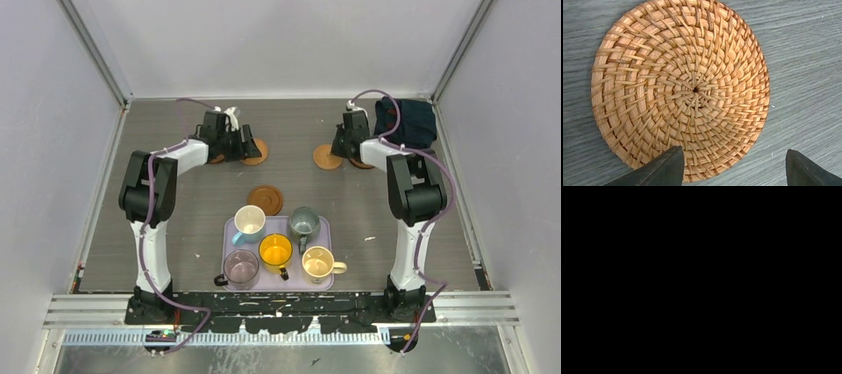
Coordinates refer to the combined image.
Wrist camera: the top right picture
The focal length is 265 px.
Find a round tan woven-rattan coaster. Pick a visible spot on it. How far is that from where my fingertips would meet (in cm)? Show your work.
Where the fingertips would meet: at (732, 153), depth ≈ 14.9 cm
Round tan woven-rattan coaster: at (681, 89), depth ≈ 14.6 cm
Forward = object depth − fingertip depth = 14.6 − 14.9 = -0.3 cm
Right of the fingertips ≈ -2.9 cm
Down from the fingertips ≈ -3.6 cm
Distance = √(forward² + right² + down²) = √((-0.3)² + (-2.9)² + (-3.6)²) = 4.6 cm
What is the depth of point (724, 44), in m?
0.155
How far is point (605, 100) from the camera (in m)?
0.126
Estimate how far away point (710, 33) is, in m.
0.150
